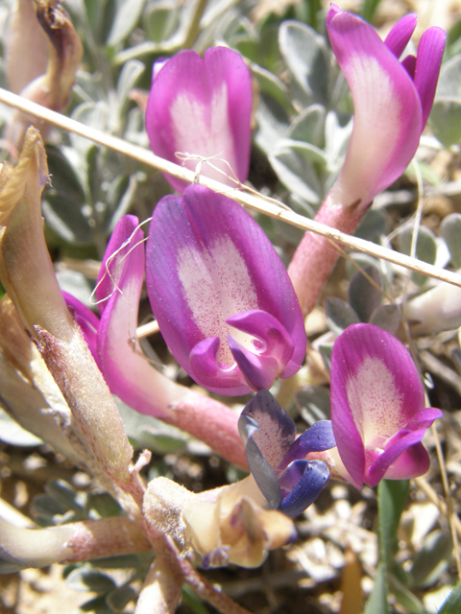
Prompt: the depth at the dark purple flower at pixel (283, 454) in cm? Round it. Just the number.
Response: 6

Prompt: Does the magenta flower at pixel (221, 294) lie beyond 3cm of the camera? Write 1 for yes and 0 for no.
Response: 1

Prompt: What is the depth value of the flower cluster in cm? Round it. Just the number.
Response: 6

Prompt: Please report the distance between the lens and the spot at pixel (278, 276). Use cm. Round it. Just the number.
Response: 6

